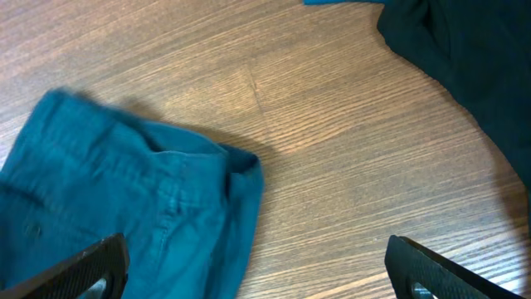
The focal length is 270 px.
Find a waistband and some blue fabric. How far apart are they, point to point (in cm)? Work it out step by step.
Waistband: at (159, 156), depth ≈ 25.7 cm
Blue fabric: at (109, 173), depth ≈ 26.7 cm
Offset across the image ≈ 5.7 cm
Depth offset = 26.7 − 25.7 = 1.0 cm
Distance = √(offset across the image² + depth offset²) = √(5.7² + 1.0²) = 5.8 cm
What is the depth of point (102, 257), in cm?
7.9
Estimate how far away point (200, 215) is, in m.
0.24
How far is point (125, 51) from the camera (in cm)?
29.6
